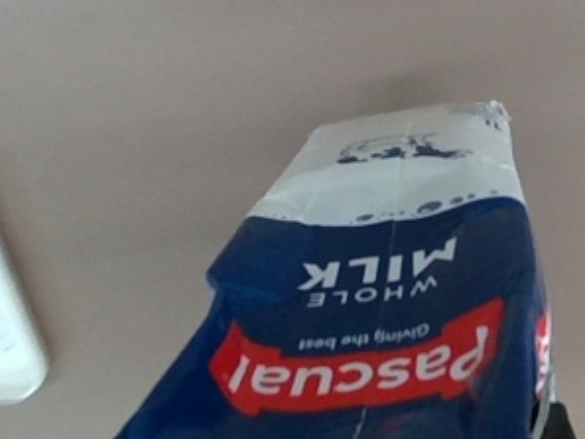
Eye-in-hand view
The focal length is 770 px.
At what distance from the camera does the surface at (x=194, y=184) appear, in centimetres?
I'd estimate 50.0 cm.
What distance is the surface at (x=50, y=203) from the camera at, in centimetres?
The depth is 54.4 cm.
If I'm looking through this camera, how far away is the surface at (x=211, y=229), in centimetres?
The depth is 51.2 cm.
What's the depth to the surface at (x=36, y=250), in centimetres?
The surface at (x=36, y=250) sits about 56.8 cm away.
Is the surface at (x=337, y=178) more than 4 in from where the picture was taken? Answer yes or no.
Yes.
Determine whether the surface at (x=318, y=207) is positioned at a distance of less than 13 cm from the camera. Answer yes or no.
No.
